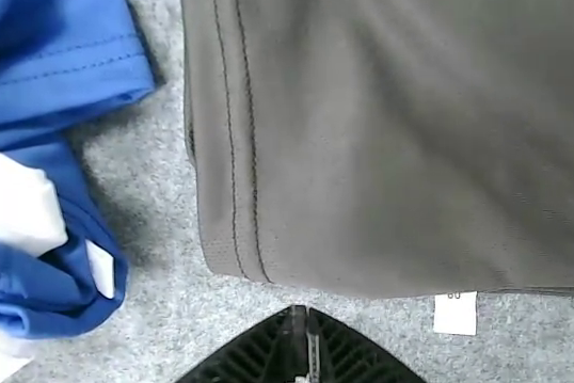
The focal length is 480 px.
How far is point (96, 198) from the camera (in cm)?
17.0
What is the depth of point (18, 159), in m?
0.148
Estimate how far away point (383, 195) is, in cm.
16.2
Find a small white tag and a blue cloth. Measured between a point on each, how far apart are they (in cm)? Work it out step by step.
Small white tag: pixel (456, 313), depth ~ 18.2 cm
Blue cloth: pixel (66, 58), depth ~ 14.4 cm
Gap across the image ~ 15.0 cm
Depth gap = 18.2 - 14.4 = 3.8 cm
Total distance = sqrt(gap across the image**2 + depth gap**2) = sqrt(15.0**2 + 3.8**2) = 15.5 cm
